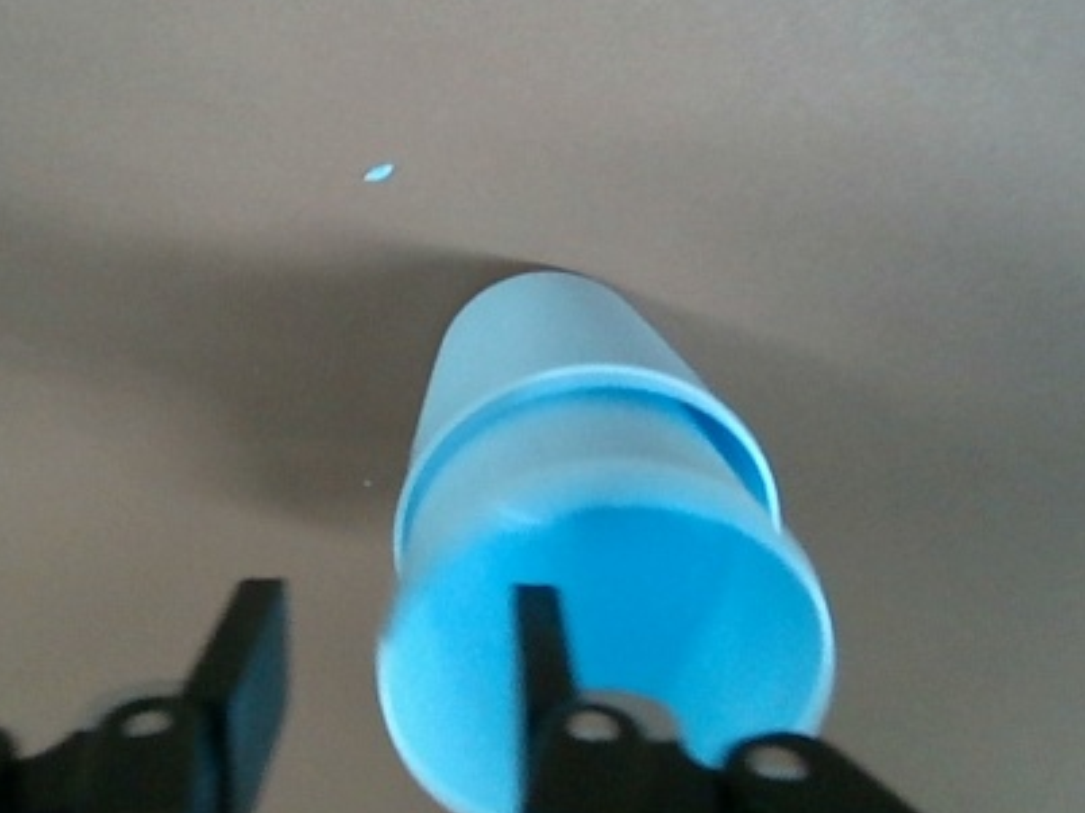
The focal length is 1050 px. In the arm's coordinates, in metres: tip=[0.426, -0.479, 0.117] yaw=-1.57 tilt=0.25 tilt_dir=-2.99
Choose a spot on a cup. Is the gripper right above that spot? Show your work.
Cup: at (581, 463)
Where the gripper would land: (397, 642)
Error right in the picture ≈ 0.031 m
Error up in the picture ≈ 0.030 m
Picture right, in the arm's axes = (cos(yaw), sin(yaw)) = (cos(-1.57), sin(-1.57)) = (0.001, -1.000)
Picture up, in the arm's axes = (-sin(yaw), cos(yaw)) = (1.000, 0.001)
Move = error right × picture right + error up × picture up = 0.031 × (0.001, -1.000) + 0.030 × (1.000, 0.001) = (0.030, -0.031) m
Target = tip + move = (0.426, -0.479) + (0.030, -0.031) = (0.456, -0.510) m
Length of the move = √(0.030² + (-0.031)²) = 0.043 m
Lined up (within 0.02 m)? 0.043 ≥ 0.02, so no
